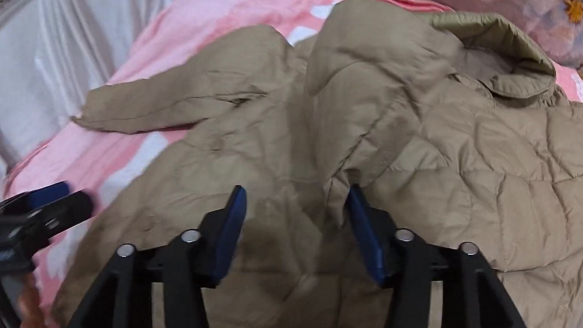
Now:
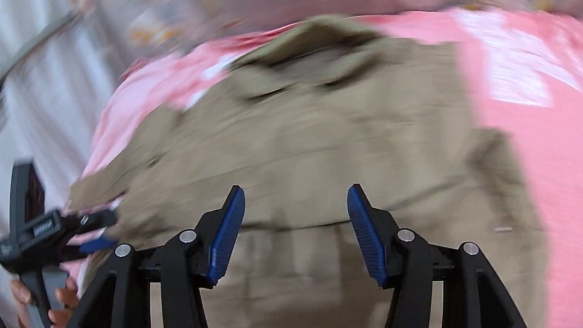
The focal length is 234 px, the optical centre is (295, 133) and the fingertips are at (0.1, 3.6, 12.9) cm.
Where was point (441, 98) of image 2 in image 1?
out of view
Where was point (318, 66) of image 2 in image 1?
[484, 69]
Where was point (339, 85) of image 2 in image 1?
[508, 103]
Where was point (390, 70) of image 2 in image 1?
[550, 112]
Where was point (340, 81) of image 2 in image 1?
[511, 100]
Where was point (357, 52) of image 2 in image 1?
[533, 79]
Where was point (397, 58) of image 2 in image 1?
[550, 101]
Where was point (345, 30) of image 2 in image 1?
[532, 51]
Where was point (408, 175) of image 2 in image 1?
[569, 232]
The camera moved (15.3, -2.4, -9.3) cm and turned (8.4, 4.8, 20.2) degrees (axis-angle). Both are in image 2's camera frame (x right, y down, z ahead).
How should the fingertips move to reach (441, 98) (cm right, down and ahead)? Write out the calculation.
Same point in image 1: out of view, so can't triangulate
Depth by eye ~ 21.3 cm
Right of the camera ~ 15.7 cm
Down from the camera ~ -3.7 cm
From the fingertips = (right, down, depth) - fingertips = (15.7, -3.7, 21.3) - (0.1, 3.6, 12.9) = (15.6, -7.3, 8.4) cm
Would closing now pinch that exact spot? no
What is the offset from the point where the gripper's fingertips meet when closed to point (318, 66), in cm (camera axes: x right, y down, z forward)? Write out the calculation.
Same point in image 1: (484, 69)
Lens distortion: too large to triangulate
Depth by eye ~ 35.3 cm
Right of the camera ~ 3.6 cm
Down from the camera ~ -10.4 cm
From the fingertips = (right, down, depth) - fingertips = (3.6, -10.4, 35.3) - (0.1, 3.6, 12.9) = (3.5, -14.0, 22.4) cm
Would closing now pinch that exact spot? no
